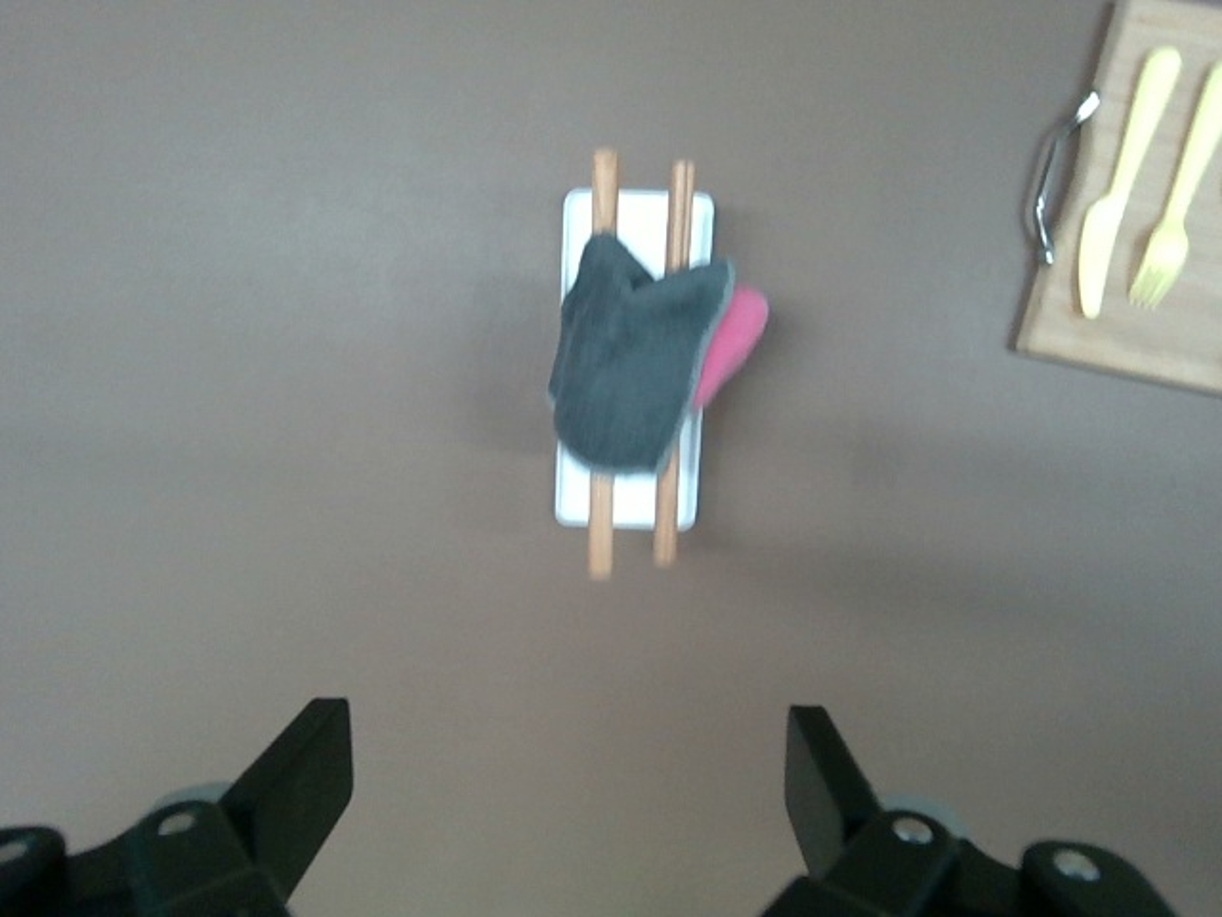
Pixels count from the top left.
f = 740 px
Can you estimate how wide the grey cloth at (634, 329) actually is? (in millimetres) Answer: The grey cloth at (634, 329): about 85 mm.
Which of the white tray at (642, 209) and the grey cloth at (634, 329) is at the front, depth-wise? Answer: The grey cloth sits closer.
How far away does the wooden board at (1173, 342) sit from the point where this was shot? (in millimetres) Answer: That's 519 mm.
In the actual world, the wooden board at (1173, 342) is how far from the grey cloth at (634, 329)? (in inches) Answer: It's about 15.8 in.
